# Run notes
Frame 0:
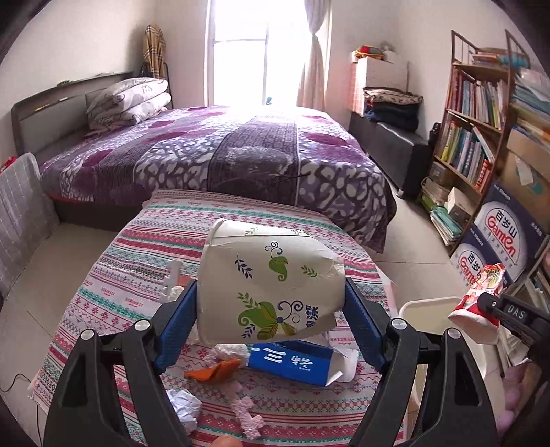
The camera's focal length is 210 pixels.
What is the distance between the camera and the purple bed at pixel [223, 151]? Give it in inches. 24.7 inches
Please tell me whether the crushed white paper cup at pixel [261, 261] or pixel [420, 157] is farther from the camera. Pixel [420, 157]
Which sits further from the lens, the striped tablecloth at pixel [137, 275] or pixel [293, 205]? Pixel [293, 205]
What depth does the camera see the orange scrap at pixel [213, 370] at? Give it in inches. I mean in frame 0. 8.5 inches
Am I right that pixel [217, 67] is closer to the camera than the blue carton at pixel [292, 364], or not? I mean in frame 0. No
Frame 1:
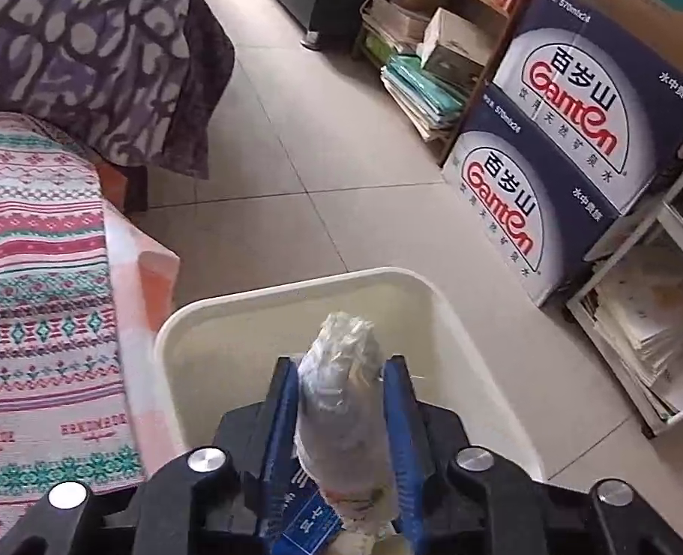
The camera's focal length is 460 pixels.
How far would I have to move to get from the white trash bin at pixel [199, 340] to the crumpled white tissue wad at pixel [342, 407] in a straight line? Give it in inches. 8.3 inches
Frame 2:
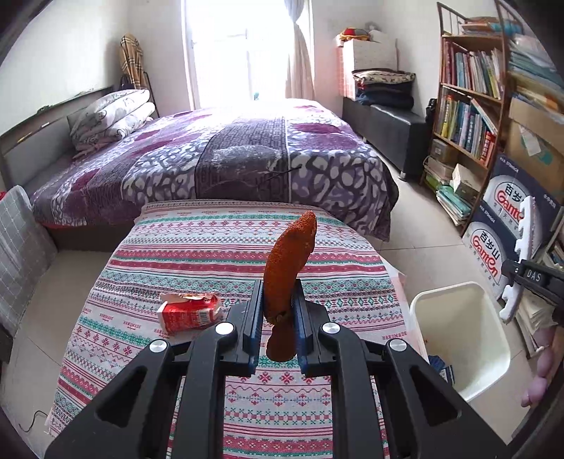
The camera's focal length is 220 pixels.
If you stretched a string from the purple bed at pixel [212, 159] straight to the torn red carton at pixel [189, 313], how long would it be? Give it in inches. 17.7 inches
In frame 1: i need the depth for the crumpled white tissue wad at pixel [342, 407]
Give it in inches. 4.6 inches
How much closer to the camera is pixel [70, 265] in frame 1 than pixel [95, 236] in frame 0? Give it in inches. 19.9 inches
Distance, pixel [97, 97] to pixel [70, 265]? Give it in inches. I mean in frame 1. 10.0 inches
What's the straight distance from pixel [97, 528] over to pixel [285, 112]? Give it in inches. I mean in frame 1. 39.0 inches
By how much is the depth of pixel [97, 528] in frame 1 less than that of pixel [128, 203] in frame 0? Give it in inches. 23.2 inches
